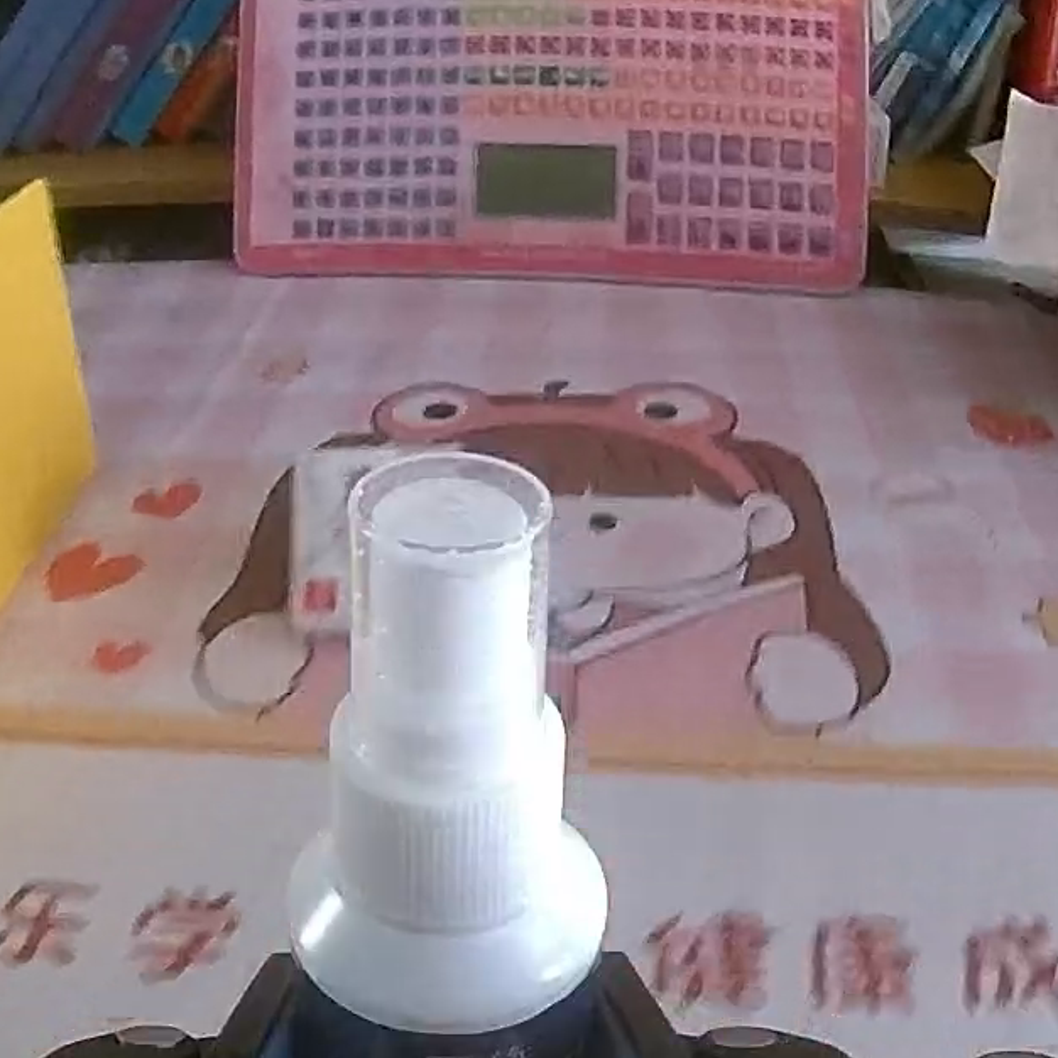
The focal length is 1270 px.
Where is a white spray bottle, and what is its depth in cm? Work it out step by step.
Position in the image: (447, 903)
Edge pixels: (304, 852), (606, 900)
Size in pixels = sqrt((606 - 304)^2 + (900 - 852)^2) = 306 px
Actual size: about 2.7 cm
Distance = focal length * actual size / size in pixels = 1270 * 2.7 / 306 = 11.2 cm
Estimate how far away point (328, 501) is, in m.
0.37
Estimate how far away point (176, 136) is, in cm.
68.8
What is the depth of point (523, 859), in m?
0.10
